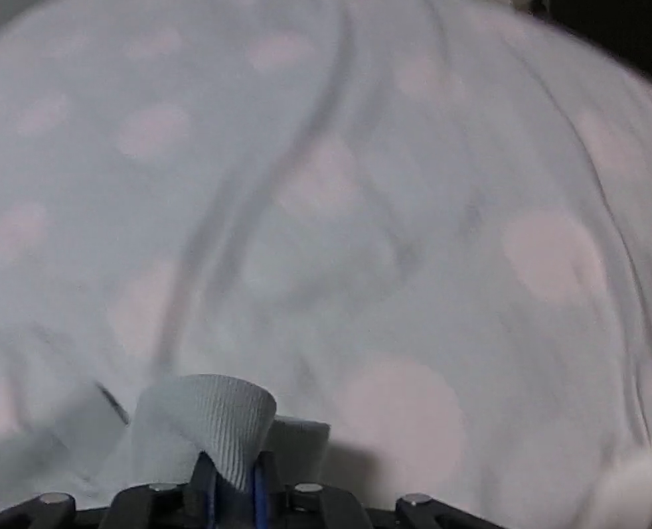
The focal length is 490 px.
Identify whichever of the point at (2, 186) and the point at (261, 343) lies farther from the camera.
The point at (2, 186).

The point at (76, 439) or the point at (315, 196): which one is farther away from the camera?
The point at (315, 196).

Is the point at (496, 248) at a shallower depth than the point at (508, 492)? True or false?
False.

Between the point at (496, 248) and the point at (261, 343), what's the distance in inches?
6.4 in.

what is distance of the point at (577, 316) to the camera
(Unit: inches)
10.9 in.

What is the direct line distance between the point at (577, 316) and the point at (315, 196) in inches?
7.7 in.

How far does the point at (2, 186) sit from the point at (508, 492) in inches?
20.2 in.

